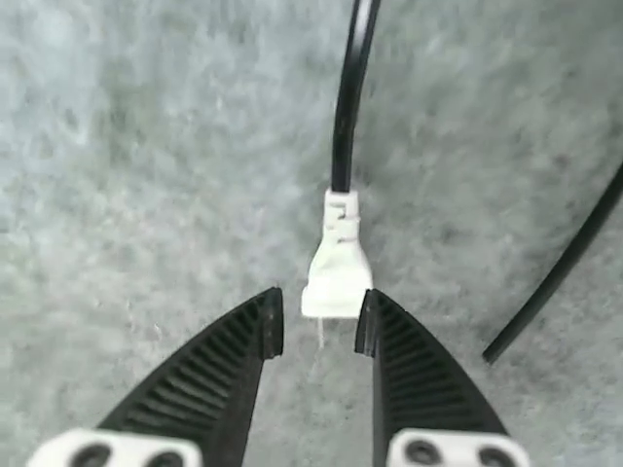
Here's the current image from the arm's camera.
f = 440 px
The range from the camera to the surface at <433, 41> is 4.5 inches.
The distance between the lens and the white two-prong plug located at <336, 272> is 5.4 inches.
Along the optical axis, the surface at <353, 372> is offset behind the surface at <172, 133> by 1.4 inches.
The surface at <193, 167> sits 5.1 inches from the camera.
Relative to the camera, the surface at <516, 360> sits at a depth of 6.2 inches.
